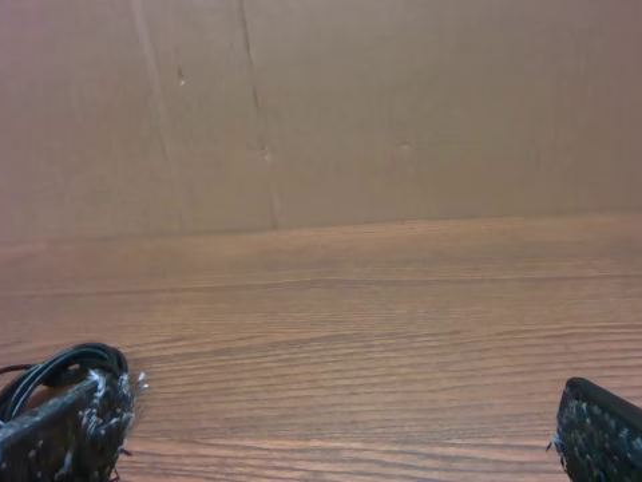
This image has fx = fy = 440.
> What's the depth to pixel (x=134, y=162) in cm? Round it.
65 cm
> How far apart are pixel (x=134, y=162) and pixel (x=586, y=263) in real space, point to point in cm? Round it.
61 cm
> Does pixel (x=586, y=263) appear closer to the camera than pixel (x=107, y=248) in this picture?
Yep
